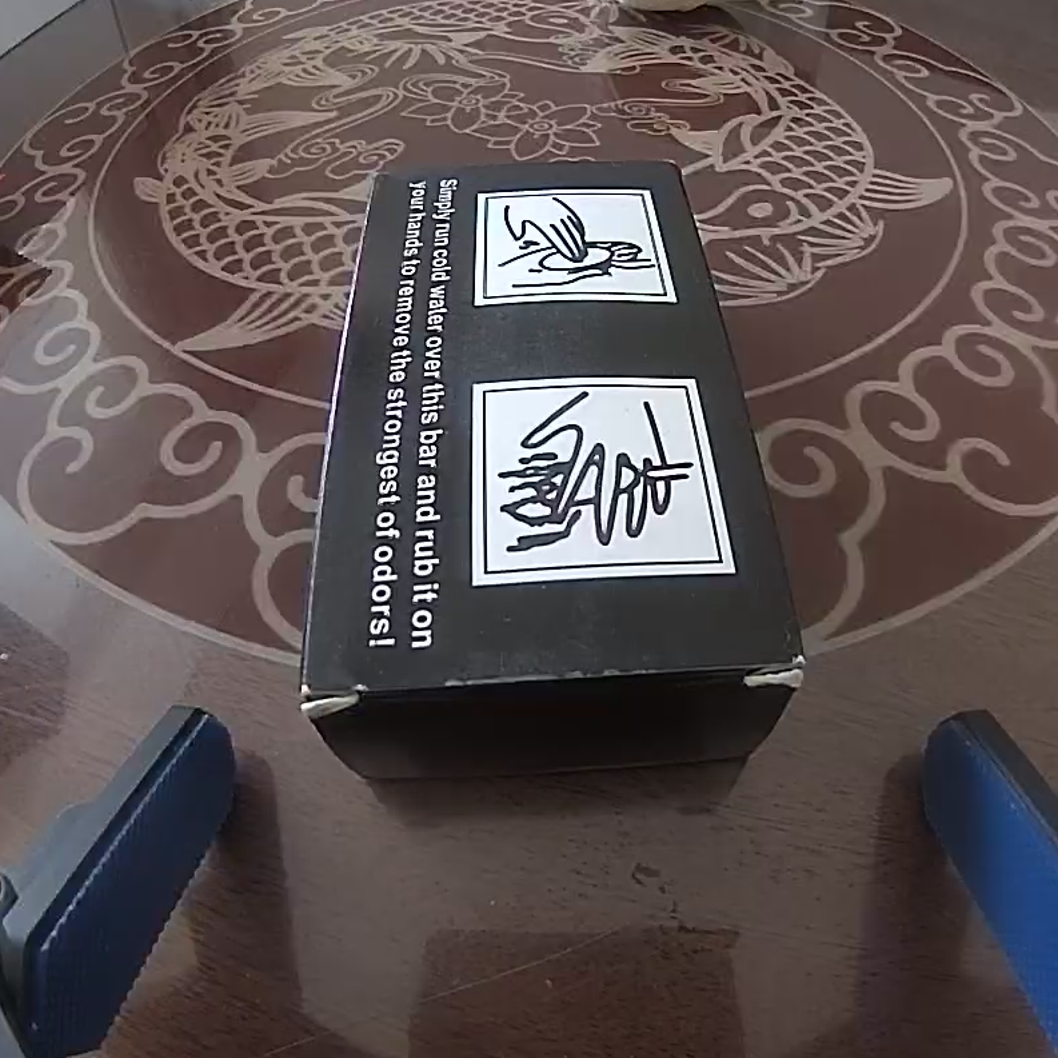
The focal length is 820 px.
What's the grasp width for the box?
Answer:
About 5.6 cm
